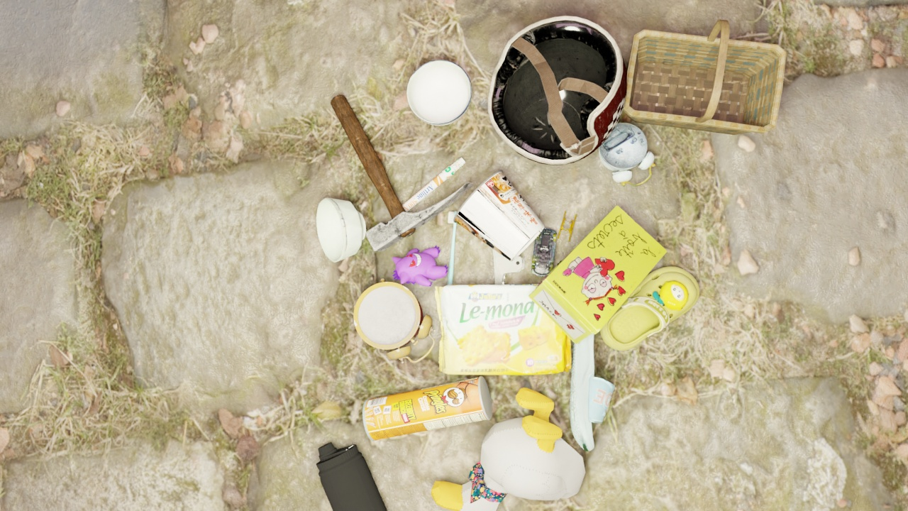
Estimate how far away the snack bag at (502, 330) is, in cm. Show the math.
Opposite edges: (439, 343), (570, 343)
Actual size parallel to the image plane ≈ 23.2 cm
Size in pixels = 570 - 439 = 131 px
Focal length ≈ 650 px
Distance = focal length × actual size / size in pixels = 650 × 23.2 / 131 = 115.1 cm
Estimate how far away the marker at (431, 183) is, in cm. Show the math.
Opposite edges: (404, 209), (464, 159)
Actual size parallel to the image plane ≈ 14.5 cm
Size in pixels = √((464 - 404)² + (209 - 159)²) = 78 px
Distance = focal length × actual size / size in pixels = 650 × 14.5 / 78 = 120.8 cm
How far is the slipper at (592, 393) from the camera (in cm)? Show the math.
Opposite edges: (593, 335), (589, 451)
Actual size parallel to the image plane ≈ 19.9 cm
Size in pixels = √((593 - 589)² + (451 - 335)²) = 116 px
Distance = focal length × actual size / size in pixels = 650 × 19.9 / 116 = 111.5 cm
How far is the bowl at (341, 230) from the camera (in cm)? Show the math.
Opposite edges: (335, 198), (335, 262)
Actual size parallel to the image plane ≈ 11.7 cm
Size in pixels = 262 - 198 = 64 px
Distance = focal length × actual size / size in pixels = 650 × 11.7 / 64 = 118.8 cm
